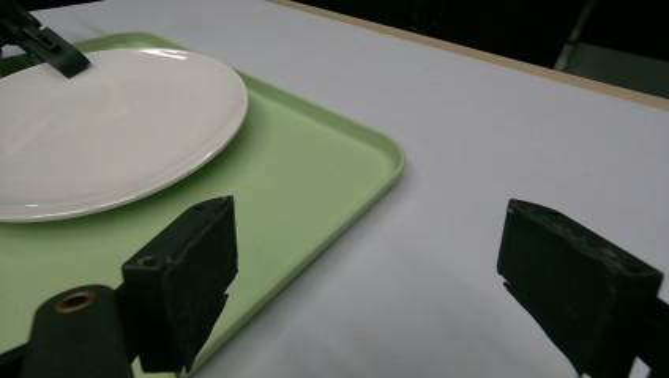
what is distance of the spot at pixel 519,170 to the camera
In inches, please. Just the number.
9.9

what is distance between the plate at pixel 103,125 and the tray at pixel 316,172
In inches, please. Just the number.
7.0

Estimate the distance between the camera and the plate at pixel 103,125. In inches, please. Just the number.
10.6

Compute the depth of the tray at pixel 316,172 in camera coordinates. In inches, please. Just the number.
9.3

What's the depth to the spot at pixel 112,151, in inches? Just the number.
9.7

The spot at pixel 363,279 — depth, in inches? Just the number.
7.1

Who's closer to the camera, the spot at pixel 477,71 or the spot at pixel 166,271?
spot at pixel 166,271

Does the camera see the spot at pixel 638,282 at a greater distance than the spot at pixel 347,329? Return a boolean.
false

